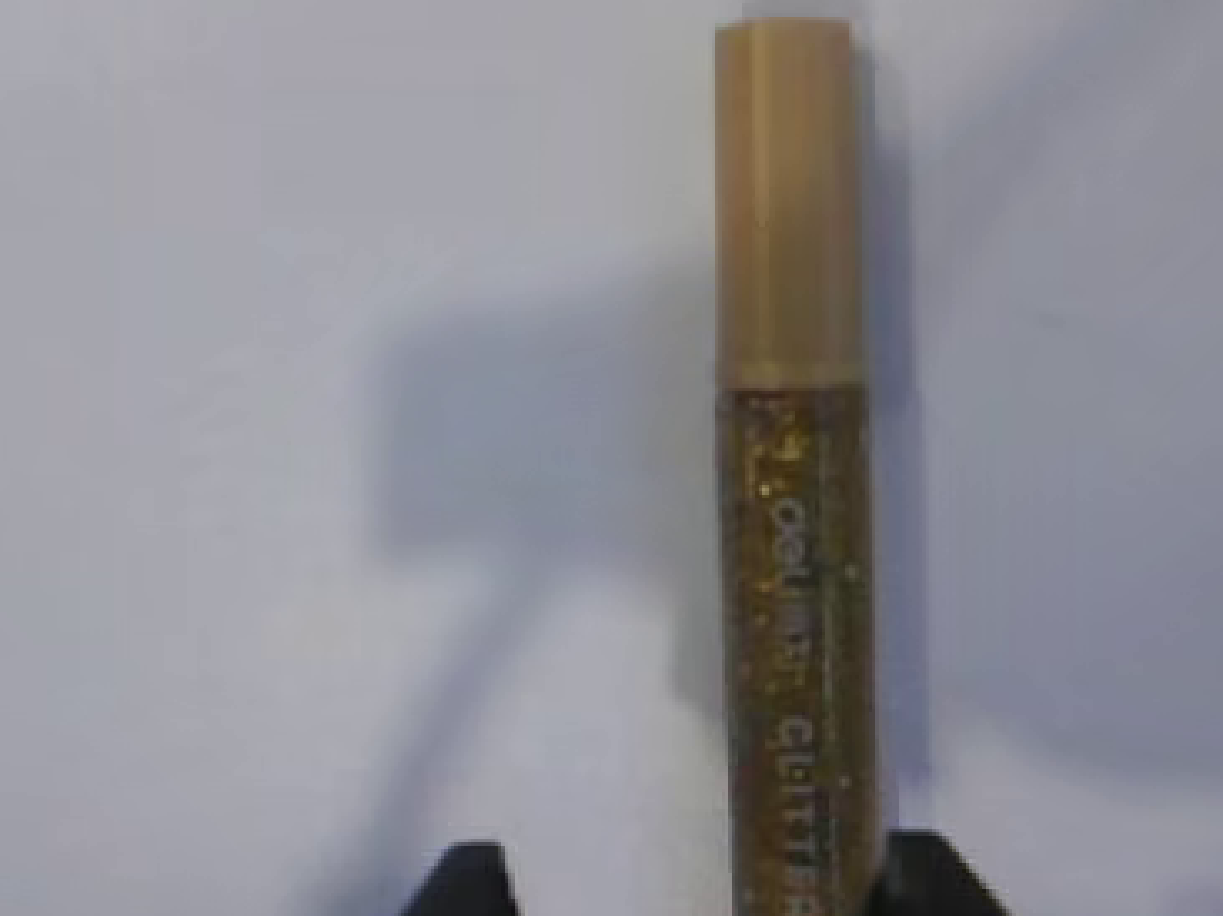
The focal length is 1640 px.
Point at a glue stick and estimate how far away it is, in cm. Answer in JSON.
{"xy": [786, 770], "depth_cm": 15.6}
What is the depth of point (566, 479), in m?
0.17
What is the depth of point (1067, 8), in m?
0.16
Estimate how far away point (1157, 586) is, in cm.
16.5
